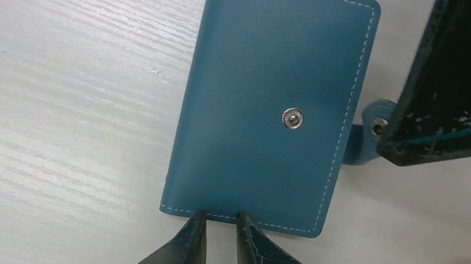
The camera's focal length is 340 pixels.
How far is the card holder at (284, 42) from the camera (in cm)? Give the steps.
Physical span ~ 7.1 cm
Opposite edges: (186, 87), (351, 125)
Span in the image = sqrt((351 - 186)**2 + (125 - 87)**2) = 169 px
Distance from the camera = focal length * physical span / span in the image = 340 * 7.1 / 169 = 14.3 cm
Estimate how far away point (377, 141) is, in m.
0.13
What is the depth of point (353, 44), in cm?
13.0
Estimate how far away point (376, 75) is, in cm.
17.2
